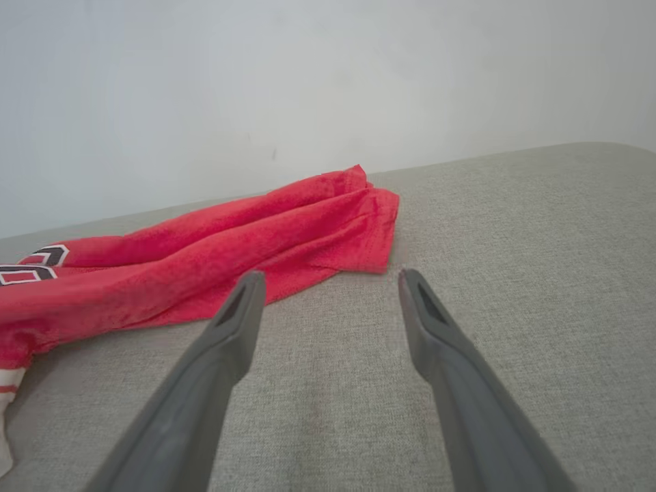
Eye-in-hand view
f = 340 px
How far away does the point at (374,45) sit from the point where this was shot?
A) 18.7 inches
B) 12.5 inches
A

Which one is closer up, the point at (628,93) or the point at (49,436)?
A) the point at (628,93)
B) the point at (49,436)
B

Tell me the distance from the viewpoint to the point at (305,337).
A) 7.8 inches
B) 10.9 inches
A

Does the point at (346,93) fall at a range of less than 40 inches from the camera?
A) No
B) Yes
B

